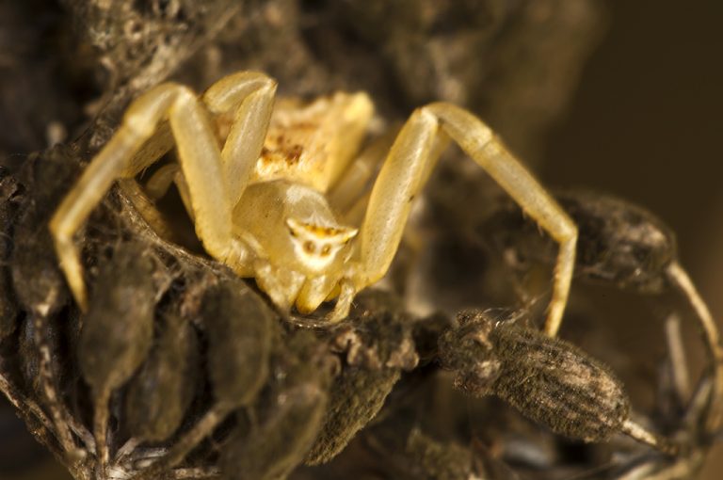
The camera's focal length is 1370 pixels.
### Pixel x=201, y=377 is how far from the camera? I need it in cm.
~2.8 cm

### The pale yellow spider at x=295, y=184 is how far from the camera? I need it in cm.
~3.3 cm

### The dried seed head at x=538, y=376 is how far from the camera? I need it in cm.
~3.0 cm

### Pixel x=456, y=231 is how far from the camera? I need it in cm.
~4.3 cm

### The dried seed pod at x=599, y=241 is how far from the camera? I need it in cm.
~3.4 cm

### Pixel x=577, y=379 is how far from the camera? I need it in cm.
~3.0 cm

